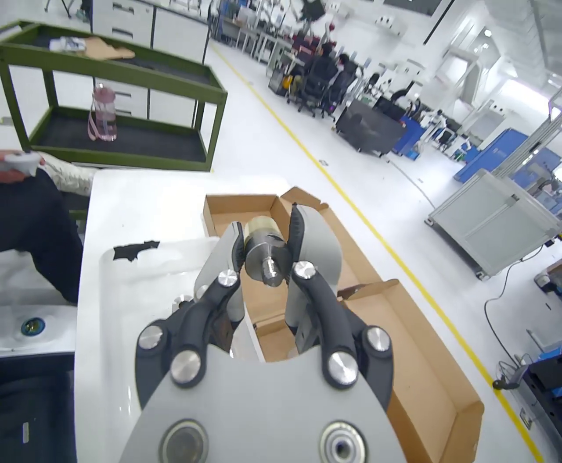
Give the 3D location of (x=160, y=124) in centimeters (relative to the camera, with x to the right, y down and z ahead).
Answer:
(-57.3, -48.3, 103.2)

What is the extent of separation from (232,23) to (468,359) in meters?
6.634

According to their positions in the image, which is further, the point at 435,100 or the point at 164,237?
the point at 435,100

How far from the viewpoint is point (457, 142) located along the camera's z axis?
16.392ft

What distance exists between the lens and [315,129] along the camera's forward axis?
3226 mm

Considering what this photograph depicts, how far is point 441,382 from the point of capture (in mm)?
449

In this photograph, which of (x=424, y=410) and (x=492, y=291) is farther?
(x=492, y=291)

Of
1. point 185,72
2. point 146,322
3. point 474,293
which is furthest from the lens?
point 474,293

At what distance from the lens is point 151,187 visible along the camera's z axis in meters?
0.556

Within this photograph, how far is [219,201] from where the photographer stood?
1.770 feet

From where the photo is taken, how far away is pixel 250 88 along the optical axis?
3376mm

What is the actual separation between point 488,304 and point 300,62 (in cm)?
429.9

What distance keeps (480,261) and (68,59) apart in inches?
126.21

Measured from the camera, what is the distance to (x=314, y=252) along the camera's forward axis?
103mm

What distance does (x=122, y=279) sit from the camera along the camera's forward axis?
382 millimetres

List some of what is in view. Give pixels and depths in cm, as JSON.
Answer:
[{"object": "black clip", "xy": [131, 251], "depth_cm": 33.7}]

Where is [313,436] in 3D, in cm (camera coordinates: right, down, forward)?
(0.9, 4.9, 4.4)

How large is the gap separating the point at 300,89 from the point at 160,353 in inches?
172.97
